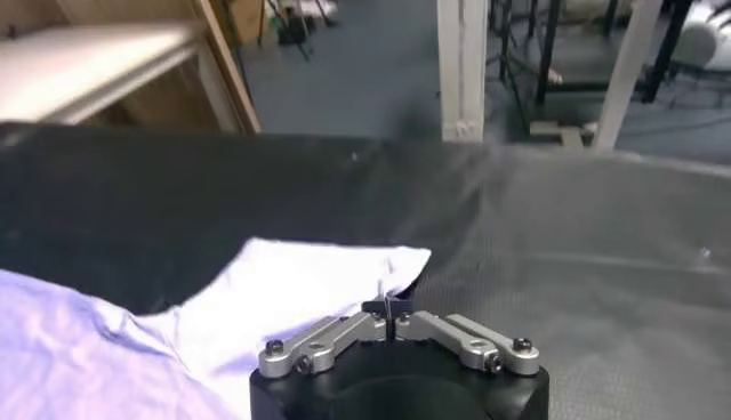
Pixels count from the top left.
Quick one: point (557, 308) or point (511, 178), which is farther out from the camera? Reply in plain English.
Probably point (511, 178).
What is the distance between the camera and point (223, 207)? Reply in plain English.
It's about 36.1cm away.
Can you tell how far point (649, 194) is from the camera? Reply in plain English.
Approximately 29.2cm.
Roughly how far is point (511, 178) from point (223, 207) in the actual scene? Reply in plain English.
26.8cm
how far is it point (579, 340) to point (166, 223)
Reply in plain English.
Straight line: 35.1cm.
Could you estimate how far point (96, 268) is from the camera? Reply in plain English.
32.3cm from the camera.
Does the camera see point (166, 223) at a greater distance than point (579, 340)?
yes
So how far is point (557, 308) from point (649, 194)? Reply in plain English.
They're about 13.9cm apart.
